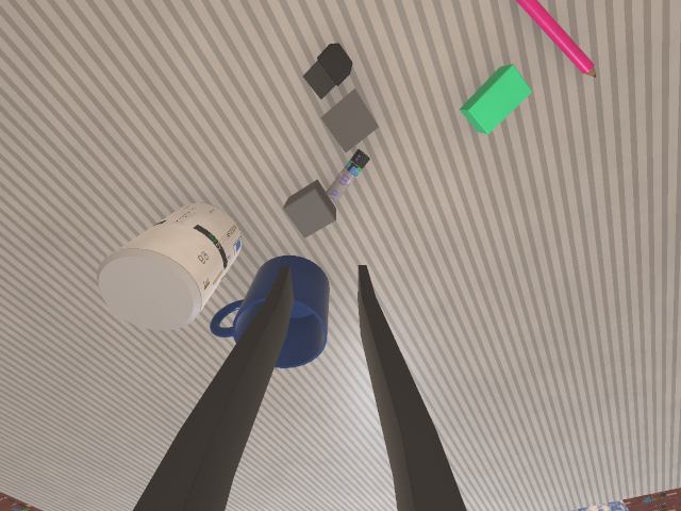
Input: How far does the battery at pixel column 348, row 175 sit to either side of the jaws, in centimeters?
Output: right by 1.6
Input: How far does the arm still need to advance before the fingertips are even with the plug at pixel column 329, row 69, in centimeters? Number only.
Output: 13.8
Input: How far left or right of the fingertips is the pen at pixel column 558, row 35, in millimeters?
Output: right by 176
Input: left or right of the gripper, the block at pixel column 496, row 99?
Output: right
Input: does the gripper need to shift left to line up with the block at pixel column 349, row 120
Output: No.
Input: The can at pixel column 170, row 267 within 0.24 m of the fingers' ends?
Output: Yes.
